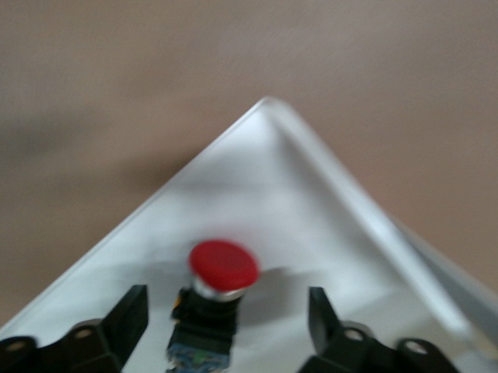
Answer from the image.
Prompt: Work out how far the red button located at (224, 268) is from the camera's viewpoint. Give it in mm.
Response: That's 203 mm.

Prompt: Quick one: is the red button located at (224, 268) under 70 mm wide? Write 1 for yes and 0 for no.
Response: 1

